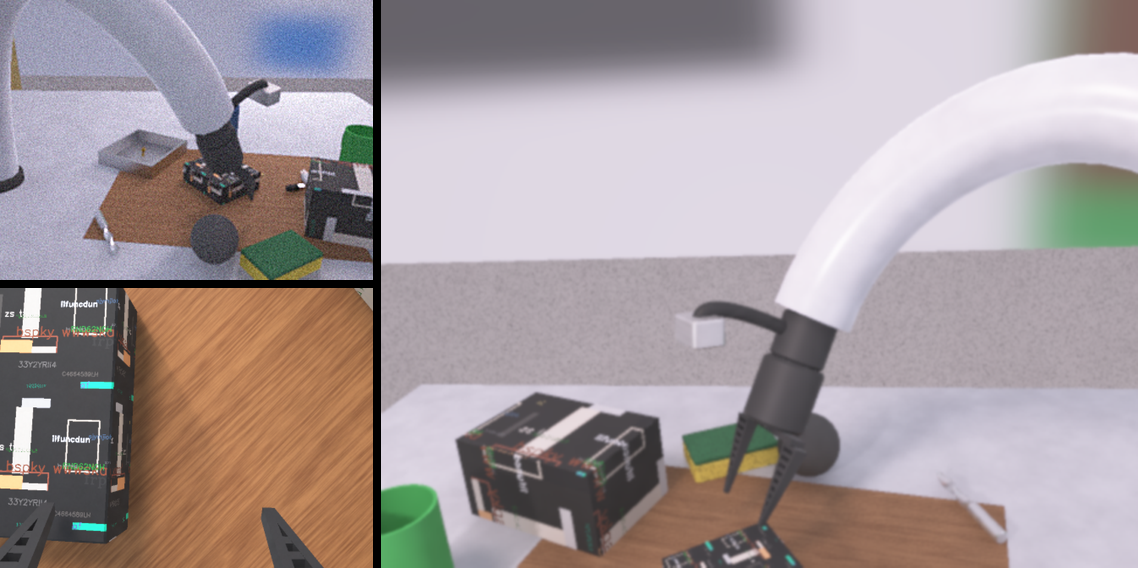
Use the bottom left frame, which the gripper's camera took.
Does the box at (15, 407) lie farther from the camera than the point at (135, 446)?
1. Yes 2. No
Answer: 2. No
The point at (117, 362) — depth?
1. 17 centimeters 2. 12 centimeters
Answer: 1. 17 centimeters
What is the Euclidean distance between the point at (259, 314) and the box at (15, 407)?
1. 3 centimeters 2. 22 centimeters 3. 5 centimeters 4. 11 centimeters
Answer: 4. 11 centimeters
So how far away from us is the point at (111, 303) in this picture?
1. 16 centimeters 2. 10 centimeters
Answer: 1. 16 centimeters
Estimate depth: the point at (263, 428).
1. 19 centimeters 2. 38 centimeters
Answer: 1. 19 centimeters
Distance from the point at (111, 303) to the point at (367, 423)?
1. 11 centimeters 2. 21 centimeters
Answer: 1. 11 centimeters
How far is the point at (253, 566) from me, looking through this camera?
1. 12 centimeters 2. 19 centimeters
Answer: 2. 19 centimeters
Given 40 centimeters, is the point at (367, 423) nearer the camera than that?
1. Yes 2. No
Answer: 1. Yes
